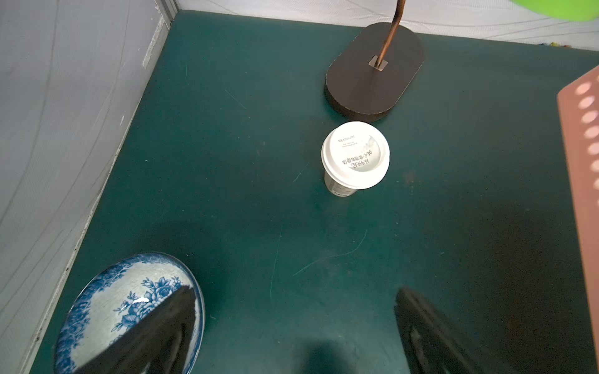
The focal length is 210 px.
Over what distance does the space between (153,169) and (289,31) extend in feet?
1.072

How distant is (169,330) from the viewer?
0.257ft

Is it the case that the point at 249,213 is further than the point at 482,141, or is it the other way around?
the point at 482,141

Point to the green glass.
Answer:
(567, 8)

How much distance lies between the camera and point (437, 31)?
1.342ft

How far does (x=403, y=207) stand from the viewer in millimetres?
276

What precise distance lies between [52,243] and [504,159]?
23.88 inches

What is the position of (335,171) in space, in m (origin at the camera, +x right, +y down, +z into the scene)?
(0.041, -0.010, 0.219)

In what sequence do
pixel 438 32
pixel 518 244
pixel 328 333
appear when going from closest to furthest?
1. pixel 328 333
2. pixel 518 244
3. pixel 438 32

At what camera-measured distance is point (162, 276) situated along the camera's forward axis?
0.222 meters

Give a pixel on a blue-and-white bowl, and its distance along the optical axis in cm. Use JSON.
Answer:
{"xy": [123, 301], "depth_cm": 21.2}

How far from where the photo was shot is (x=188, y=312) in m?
0.092

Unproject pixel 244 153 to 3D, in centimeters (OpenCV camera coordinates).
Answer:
(-7.4, -3.7, 29.9)

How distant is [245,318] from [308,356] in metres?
0.074

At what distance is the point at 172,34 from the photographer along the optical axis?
38.2 cm

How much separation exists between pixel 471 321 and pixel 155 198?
0.395 meters

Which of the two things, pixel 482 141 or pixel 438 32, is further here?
pixel 438 32

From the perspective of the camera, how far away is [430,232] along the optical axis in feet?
0.868

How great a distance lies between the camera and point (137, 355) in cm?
6.3
